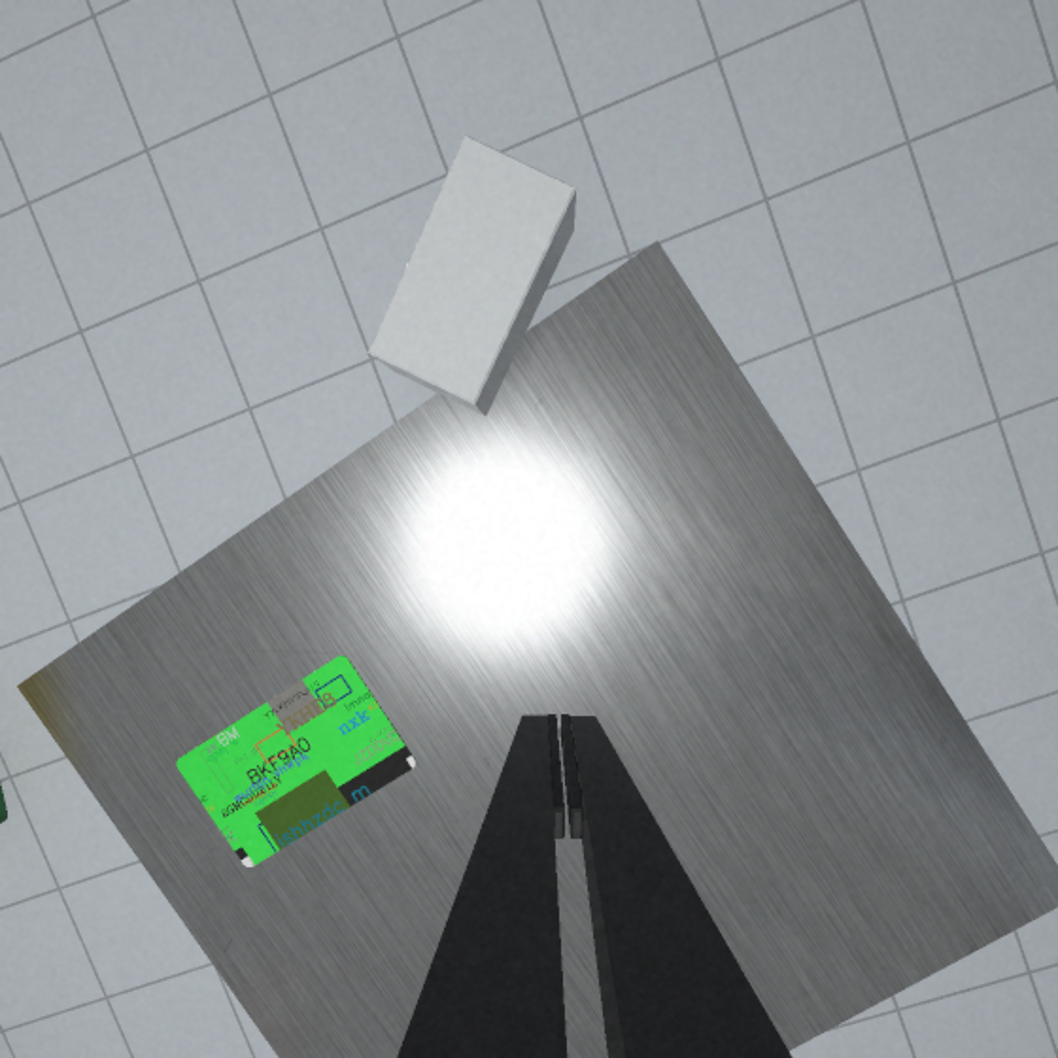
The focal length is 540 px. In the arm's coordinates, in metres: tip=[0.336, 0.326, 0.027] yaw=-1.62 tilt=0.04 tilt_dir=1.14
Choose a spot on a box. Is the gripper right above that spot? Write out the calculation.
Box: pixel (477, 274)
Going straight down, the gripper lands at: (557, 642)
Gap right in the image ≈ -0.028 m
Gap up in the image ≈ 0.128 m
Image right, in the arm's axes = (cos(yaw), sin(yaw)) = (cos(-1.62), sin(-1.62)) = (-0.049, -0.999)
Image up, in the arm's axes = (-sin(yaw), cos(yaw)) = (0.999, -0.049)
Move = gap right × image right + gap up × image up = -0.028 × (-0.049, -0.999) + 0.128 × (0.999, -0.049) = (0.129, 0.022) m
Goal = tip + move = (0.336, 0.326) + (0.129, 0.022) = (0.465, 0.348) m
Distance to move = √(0.129² + 0.022²) = 0.131 m
Lined up (within 0.02 m)? 0.131 ≥ 0.02, so no
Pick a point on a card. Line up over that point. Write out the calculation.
Card: pixel (295, 762)
Going straight down, the gripper lands at: (557, 642)
Gap right in the image ≈ -0.105 m
Gap up in the image ≈ -0.052 m
Image right, in the arm's axes = (cos(yaw), sin(yaw)) = (cos(-1.62), sin(-1.62)) = (-0.049, -0.999)
Image up, in the arm's axes = (-sin(yaw), cos(yaw)) = (0.999, -0.049)
Move = gap right × image right + gap up × image up = -0.105 × (-0.049, -0.999) + (-0.052) × (0.999, -0.049) = (-0.047, 0.107) m
Goal = tip + move = (0.336, 0.326) + (-0.047, 0.107) = (0.289, 0.433) m
Distance to move = √((-0.047)² + 0.107²) = 0.117 m
Lined up before the move (within 0.02 m)? 0.117 ≥ 0.02, so no
